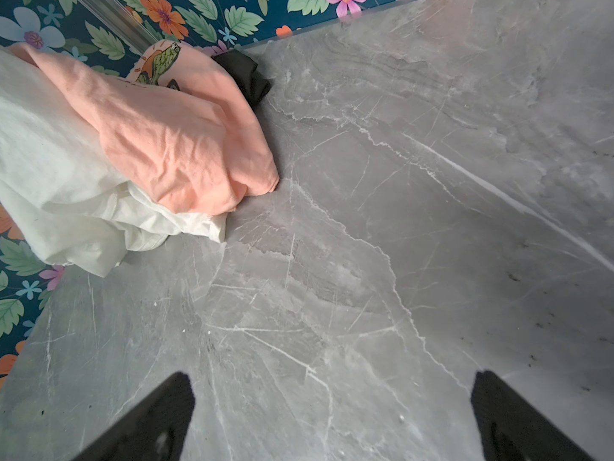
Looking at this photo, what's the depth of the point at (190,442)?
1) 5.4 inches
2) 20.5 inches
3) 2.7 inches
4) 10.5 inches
4) 10.5 inches
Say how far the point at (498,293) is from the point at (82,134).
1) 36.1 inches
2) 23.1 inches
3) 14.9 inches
3) 14.9 inches
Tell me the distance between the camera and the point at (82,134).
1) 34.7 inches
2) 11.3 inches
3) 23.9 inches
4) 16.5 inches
2) 11.3 inches
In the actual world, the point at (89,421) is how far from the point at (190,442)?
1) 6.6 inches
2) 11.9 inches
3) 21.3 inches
1) 6.6 inches
